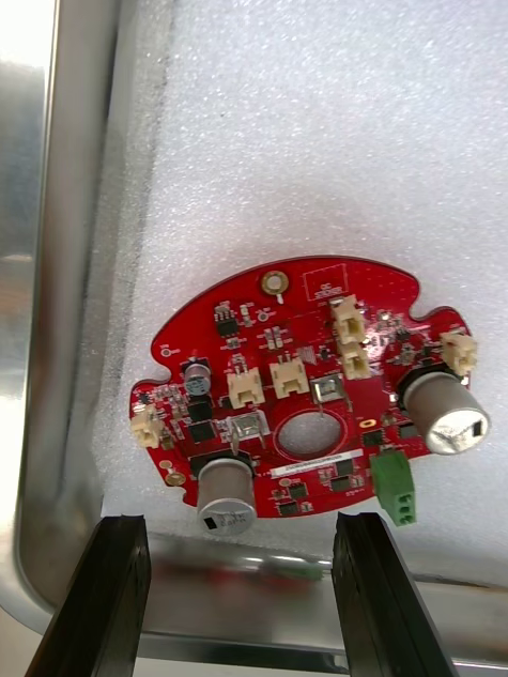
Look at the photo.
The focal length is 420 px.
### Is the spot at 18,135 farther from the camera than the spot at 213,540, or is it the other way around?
spot at 213,540

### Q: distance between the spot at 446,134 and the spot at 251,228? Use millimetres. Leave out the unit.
52

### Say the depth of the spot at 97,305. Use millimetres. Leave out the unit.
104

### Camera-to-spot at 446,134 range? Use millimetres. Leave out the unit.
101

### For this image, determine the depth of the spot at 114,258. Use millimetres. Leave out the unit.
102

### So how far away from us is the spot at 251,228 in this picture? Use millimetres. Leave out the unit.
104

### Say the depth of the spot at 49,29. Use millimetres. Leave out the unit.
66

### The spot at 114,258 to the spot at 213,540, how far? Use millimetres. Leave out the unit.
98

